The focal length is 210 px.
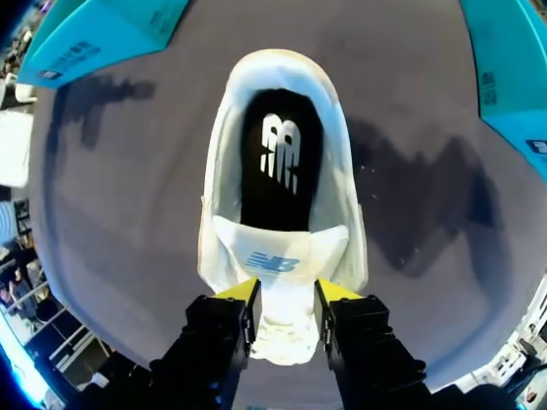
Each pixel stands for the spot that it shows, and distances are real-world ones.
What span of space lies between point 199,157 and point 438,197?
0.267 meters

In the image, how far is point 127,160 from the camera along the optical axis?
0.211 meters

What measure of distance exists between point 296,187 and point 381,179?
0.317ft

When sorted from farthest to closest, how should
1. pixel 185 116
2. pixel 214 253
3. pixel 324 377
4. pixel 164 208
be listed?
pixel 324 377 > pixel 164 208 > pixel 185 116 > pixel 214 253

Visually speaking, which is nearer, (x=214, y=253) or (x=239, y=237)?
(x=239, y=237)

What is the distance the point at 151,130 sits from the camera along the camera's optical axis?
20.0cm

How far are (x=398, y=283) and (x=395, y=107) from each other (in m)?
0.203

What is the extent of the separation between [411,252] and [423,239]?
22mm

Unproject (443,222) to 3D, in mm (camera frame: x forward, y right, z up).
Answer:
(187, 201, -22)

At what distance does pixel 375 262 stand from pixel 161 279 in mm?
271

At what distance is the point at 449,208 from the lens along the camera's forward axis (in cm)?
18.2

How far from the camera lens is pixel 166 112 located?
0.637 ft

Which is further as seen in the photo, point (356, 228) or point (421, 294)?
point (421, 294)

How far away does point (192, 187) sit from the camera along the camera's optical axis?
0.682ft

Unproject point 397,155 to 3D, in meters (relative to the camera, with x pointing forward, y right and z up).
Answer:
(0.179, 0.125, 0.051)

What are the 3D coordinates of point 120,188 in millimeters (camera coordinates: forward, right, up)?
(220, -203, 21)

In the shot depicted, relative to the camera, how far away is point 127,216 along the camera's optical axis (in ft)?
0.743

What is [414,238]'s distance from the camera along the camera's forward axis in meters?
0.194

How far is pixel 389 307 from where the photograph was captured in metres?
0.216

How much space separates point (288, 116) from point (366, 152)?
90 millimetres

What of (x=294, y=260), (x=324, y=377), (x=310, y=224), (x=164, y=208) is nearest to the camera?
(x=294, y=260)

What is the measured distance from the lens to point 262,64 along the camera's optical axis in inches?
2.94

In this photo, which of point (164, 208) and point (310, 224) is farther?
point (164, 208)
